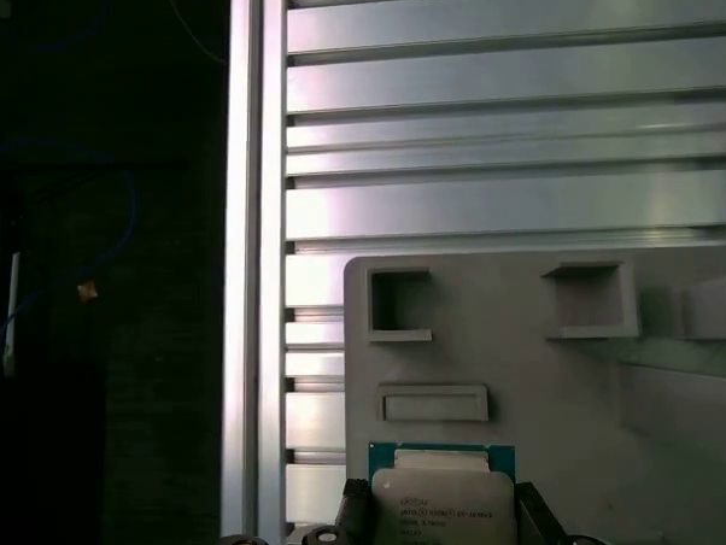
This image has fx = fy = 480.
Between the spot at [232, 513] and the grey fixture plate @ [655, 399], the more distant from the lens is the spot at [232, 513].
Between the cpu @ [444, 499] and the spot at [630, 343], the more distant from the lens is the spot at [630, 343].
Between the spot at [663, 409] and the spot at [429, 129], the more distant from the lens is the spot at [429, 129].
Between the spot at [385, 105] and the spot at [604, 484], the more distant from the lens is the spot at [385, 105].
The depth of the spot at [323, 507] is 10.4 inches.
As the crow flies, the grey fixture plate @ [655, 399] to the spot at [323, 507] is 7.0 inches.
Straight-line distance, the spot at [385, 105] to the cpu @ [444, 499]: 9.0 inches.
